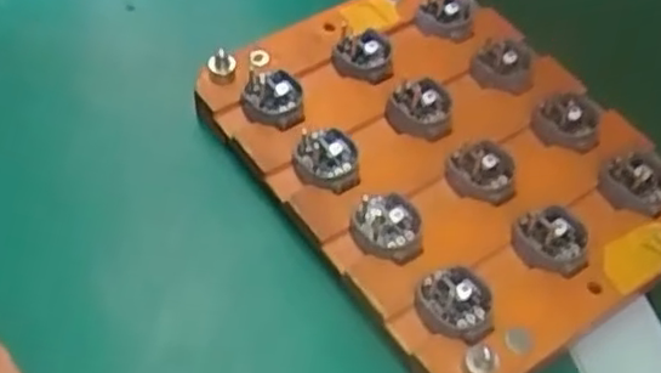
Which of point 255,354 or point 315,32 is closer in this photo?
point 255,354

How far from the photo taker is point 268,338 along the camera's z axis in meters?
0.301

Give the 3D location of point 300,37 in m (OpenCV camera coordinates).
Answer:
(-0.014, -0.070, 0.384)

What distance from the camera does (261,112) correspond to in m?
0.349

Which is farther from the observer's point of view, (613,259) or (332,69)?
(332,69)

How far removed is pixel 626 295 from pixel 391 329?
0.305 feet

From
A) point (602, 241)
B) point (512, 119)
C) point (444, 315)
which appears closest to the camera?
point (444, 315)

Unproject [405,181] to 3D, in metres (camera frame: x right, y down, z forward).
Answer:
(0.031, -0.002, 0.339)

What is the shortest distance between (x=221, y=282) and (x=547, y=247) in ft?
0.410

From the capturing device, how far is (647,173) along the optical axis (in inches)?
13.42

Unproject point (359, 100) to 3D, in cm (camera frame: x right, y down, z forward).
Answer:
(1.3, -3.8, 35.7)

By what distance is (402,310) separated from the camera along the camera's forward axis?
0.989 ft

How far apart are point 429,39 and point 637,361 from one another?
16.9 centimetres

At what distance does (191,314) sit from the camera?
30.9cm

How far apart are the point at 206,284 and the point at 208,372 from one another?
0.121 feet

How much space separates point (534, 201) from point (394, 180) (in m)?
0.057

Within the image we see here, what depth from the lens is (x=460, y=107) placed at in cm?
36.0

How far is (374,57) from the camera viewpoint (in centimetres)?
37.3

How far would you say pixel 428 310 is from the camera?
29.8 cm

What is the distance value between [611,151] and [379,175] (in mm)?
100

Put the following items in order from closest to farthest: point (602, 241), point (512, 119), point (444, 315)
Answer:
point (444, 315), point (602, 241), point (512, 119)

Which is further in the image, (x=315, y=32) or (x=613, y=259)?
(x=315, y=32)

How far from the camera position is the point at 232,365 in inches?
11.60
